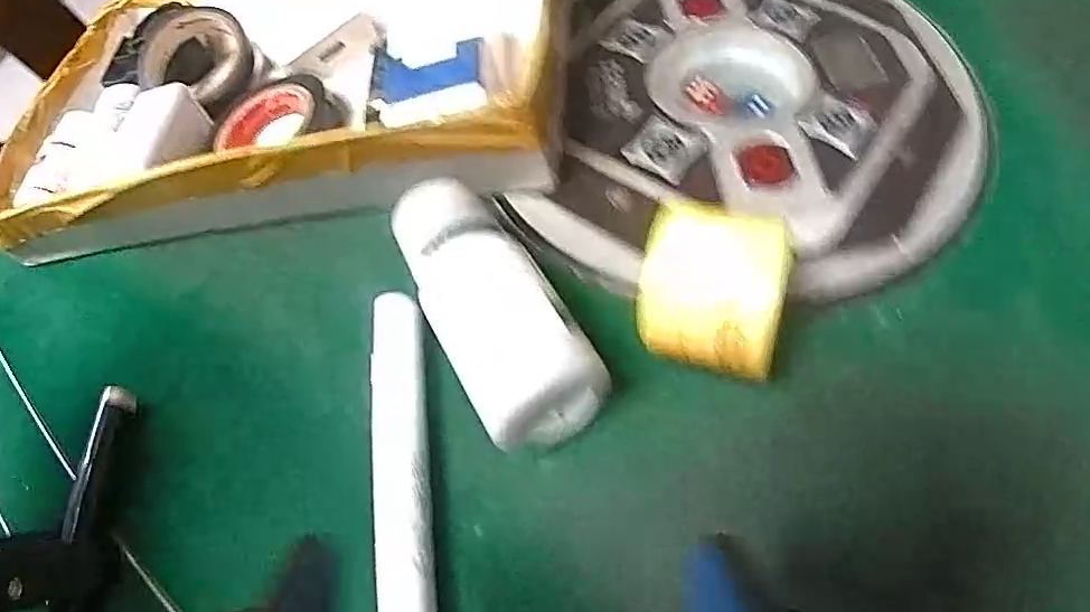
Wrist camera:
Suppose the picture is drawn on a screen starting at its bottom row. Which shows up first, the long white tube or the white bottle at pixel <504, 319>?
the long white tube
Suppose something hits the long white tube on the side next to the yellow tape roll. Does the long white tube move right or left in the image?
left
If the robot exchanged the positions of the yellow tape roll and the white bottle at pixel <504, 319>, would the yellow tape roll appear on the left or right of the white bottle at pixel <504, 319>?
left
